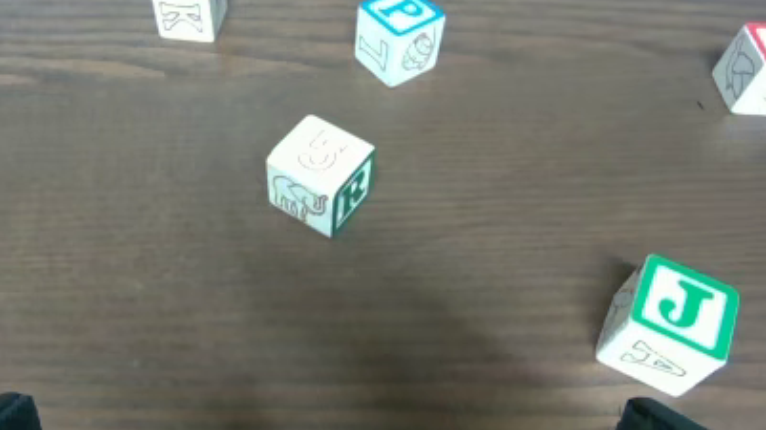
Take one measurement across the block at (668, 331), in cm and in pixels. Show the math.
Real span ≈ 4.1 cm
Opposite edges: (645, 383), (696, 272)
Span in pixels = √((696 - 645)² + (383 - 272)²) = 122 px
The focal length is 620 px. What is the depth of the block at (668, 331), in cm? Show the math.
Distance = focal length × real span / span in pixels = 620 × 4.1 / 122 = 20.8 cm
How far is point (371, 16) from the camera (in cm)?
28.0
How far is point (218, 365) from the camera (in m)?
0.213
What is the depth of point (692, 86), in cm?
30.3
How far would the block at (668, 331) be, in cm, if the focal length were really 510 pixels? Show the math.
Distance = focal length × real span / span in pixels = 510 × 4.1 / 122 = 17.1 cm
